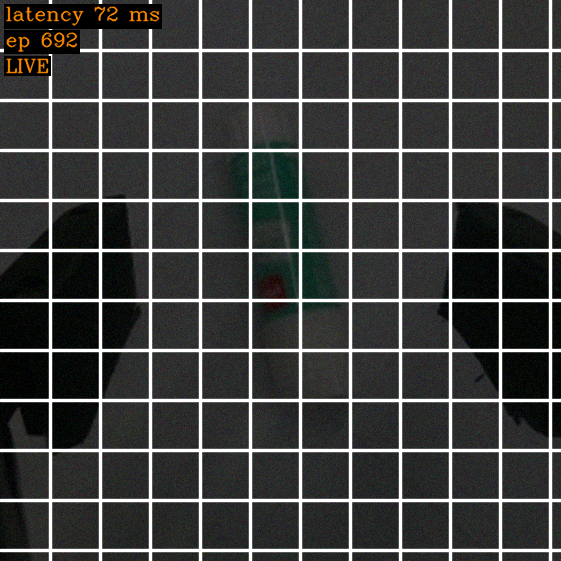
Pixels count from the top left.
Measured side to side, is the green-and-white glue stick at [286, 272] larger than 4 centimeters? No.
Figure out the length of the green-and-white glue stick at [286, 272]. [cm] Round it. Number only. 10
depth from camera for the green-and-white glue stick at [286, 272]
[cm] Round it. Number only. 15
